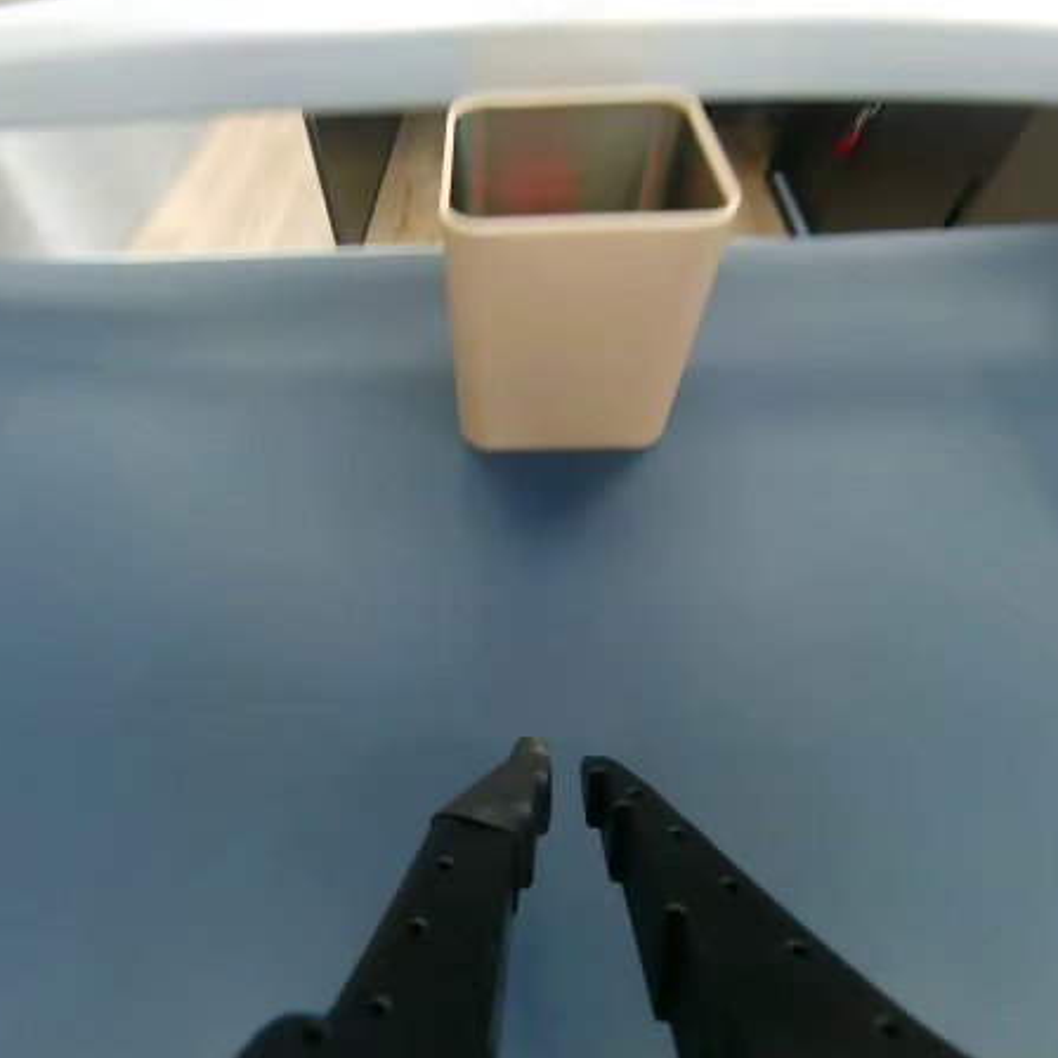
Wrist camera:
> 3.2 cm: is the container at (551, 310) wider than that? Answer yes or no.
yes
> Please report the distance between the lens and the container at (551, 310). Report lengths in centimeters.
17 cm
